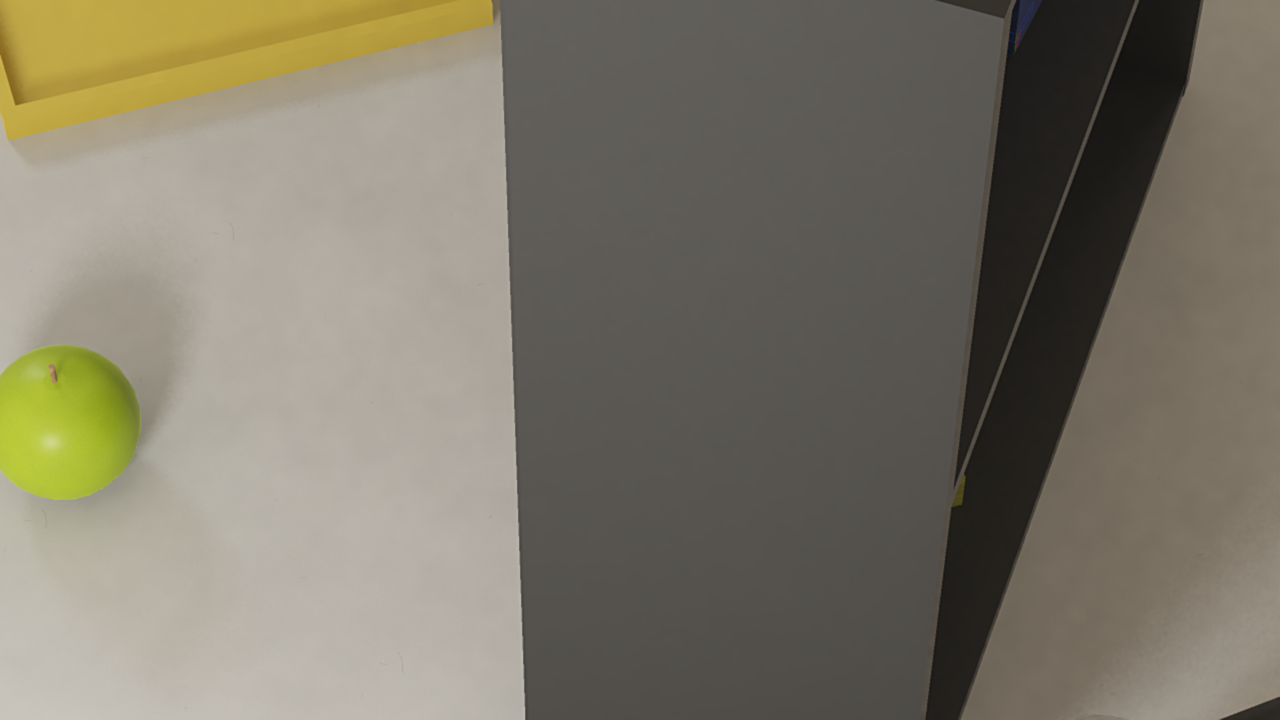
Prompt: What distance separates the spot at (545, 494) from the camera?
A: 1.44 m B: 2.24 m
Response: A

Prompt: What depth would a depth sensor at the camera report for the spot at (95, 487)?
A: 1.67 m B: 2.94 m
Response: A

Prompt: Checking: how far is the spot at (1198, 253) from my camera right now?
A: 8.06 m B: 4.87 m C: 1.78 m D: 2.94 m
Response: C

Prompt: How long would a straight line from the spot at (1198, 253) to the spot at (1055, 337) be?
A: 0.09 m B: 0.05 m C: 0.03 m D: 0.02 m
Response: A

Prompt: distance from camera to the spot at (788, 622)?
A: 0.90 m B: 0.56 m C: 1.46 m D: 0.35 m
Response: C

Prompt: Can you estimate how far the spot at (788, 622) is from the spot at (545, 494)?
A: 0.10 m B: 0.06 m C: 0.03 m D: 0.17 m
Response: A

Prompt: what is distance between the spot at (501, 116) and the spot at (784, 287)
A: 0.28 m B: 0.54 m
Response: B

